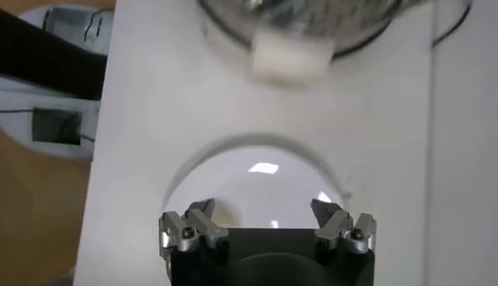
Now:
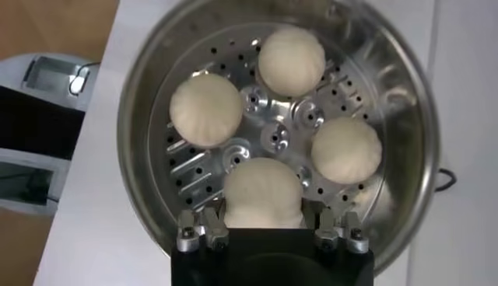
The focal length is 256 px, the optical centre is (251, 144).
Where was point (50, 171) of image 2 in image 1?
[80, 112]
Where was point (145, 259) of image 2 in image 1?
[189, 113]
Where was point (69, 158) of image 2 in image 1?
[95, 99]
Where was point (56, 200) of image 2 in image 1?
[91, 139]
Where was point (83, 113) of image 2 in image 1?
[105, 55]
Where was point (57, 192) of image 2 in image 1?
[90, 132]
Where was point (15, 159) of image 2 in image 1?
[46, 104]
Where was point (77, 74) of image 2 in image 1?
[91, 22]
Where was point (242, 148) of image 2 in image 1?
out of view
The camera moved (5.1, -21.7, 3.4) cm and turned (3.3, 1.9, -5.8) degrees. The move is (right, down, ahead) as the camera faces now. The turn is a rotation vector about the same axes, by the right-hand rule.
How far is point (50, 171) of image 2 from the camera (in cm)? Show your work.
Same point in image 1: (80, 112)
Lens distortion: small
With the camera's turn undone = (80, 112) rotated by (-3.3, -1.9, 5.8) degrees = (72, 109)
Disparity in y = 109 - 171 = -62 px
Pixels from centre = 109 - 144 = -35 px
Depth = (focal length × move down - pixels from centre × move ahead) / disparity = (256 × (-21.7) - (-35) × 3.4) / (-62) = (-5555.2 - (-119)) / (-62) = -5436.2 / (-62) = 87.7 cm
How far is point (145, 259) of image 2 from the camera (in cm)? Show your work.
Same point in image 1: (189, 113)
Lens distortion: small
With the camera's turn undone = (189, 113) rotated by (-3.3, -1.9, 5.8) degrees = (183, 121)
Disparity in y = 121 - 259 = -138 px
Pixels from centre = 121 - 144 = -23 px
Depth = (focal length × move down - pixels from centre × move ahead) / disparity = (256 × (-21.7) - (-23) × 3.4) / (-138) = (-5555.2 - (-78.2)) / (-138) = -5477 / (-138) = 39.7 cm
